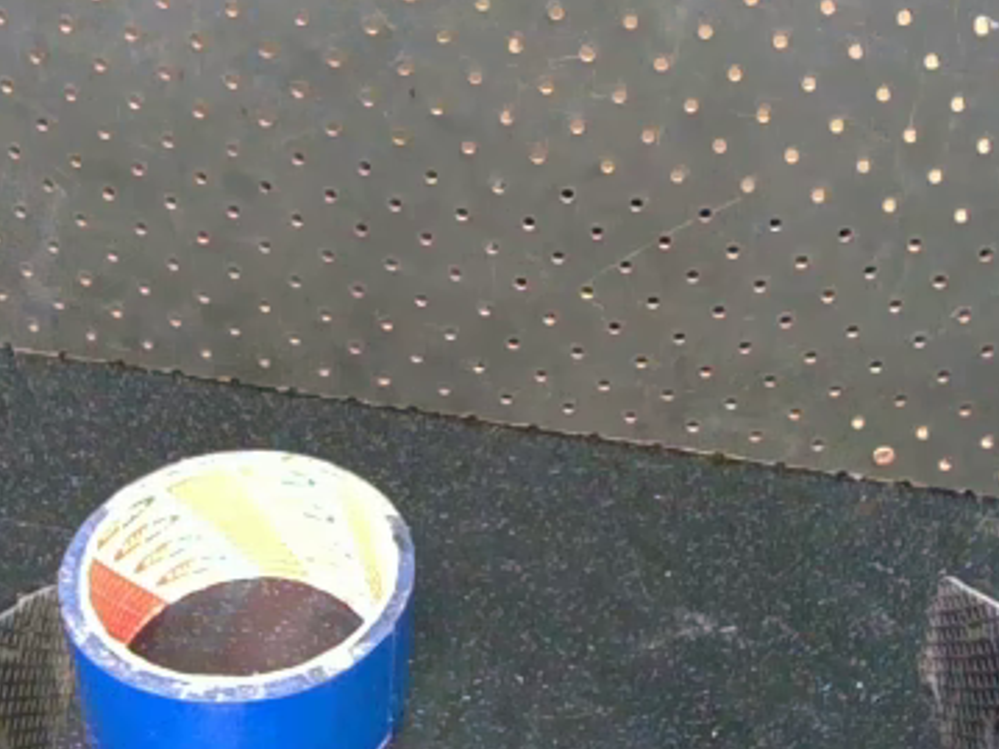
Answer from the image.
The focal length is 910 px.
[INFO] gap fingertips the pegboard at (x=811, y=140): 0.262 meters
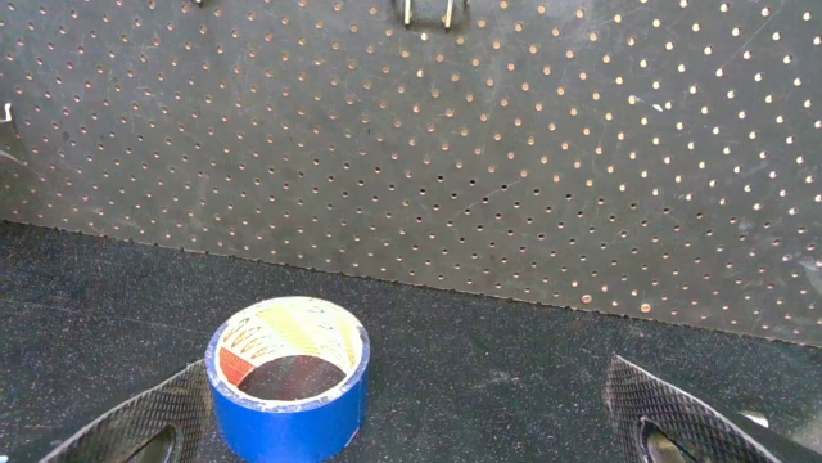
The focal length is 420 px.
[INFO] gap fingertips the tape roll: 0.146 meters
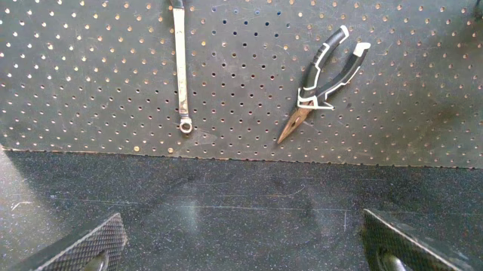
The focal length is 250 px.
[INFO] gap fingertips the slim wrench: 0.261 meters
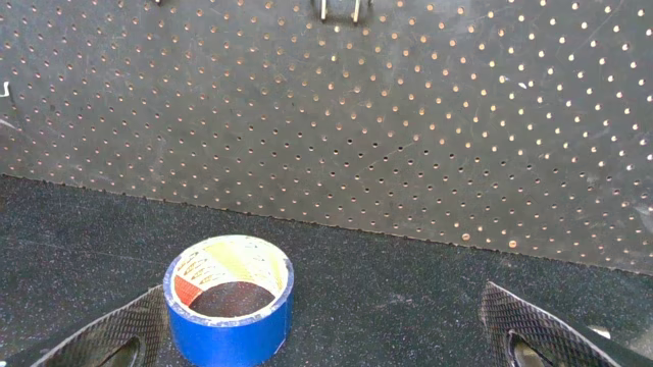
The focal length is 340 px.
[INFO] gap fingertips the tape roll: 0.145 meters
